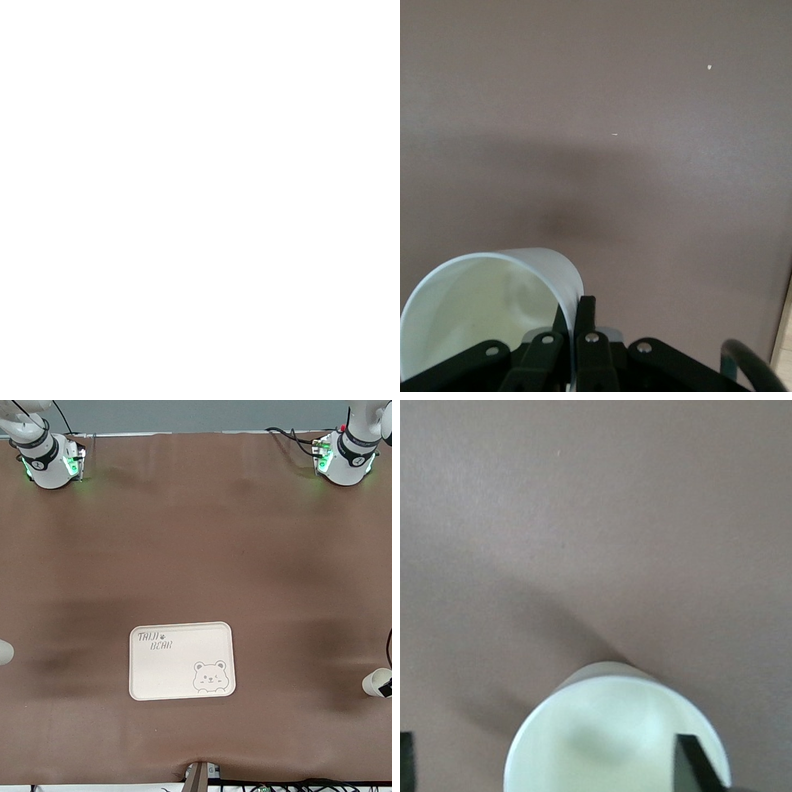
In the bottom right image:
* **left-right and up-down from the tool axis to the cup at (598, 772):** right by 0.9 in, then down by 1.4 in
